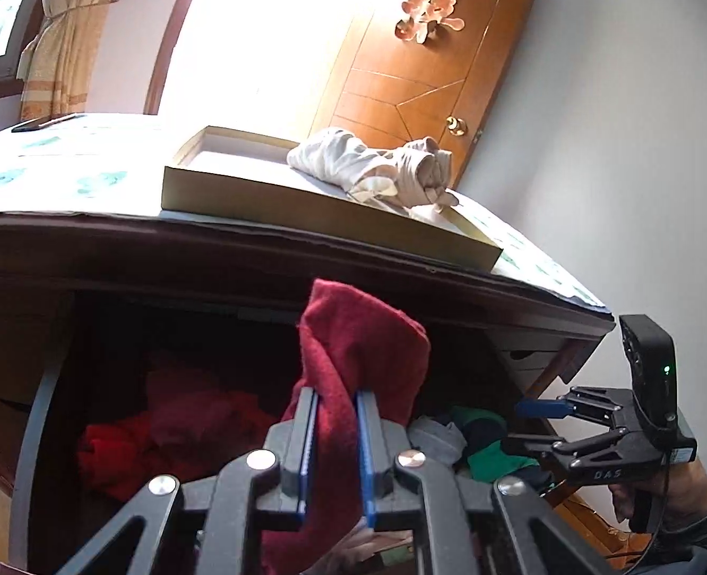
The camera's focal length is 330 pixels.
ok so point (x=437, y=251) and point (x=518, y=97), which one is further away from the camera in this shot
point (x=518, y=97)
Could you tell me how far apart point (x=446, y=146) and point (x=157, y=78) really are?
100.7 centimeters
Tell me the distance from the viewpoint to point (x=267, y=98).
117.1 centimeters
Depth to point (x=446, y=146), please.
98.9 centimeters
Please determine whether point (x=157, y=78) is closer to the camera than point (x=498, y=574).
no
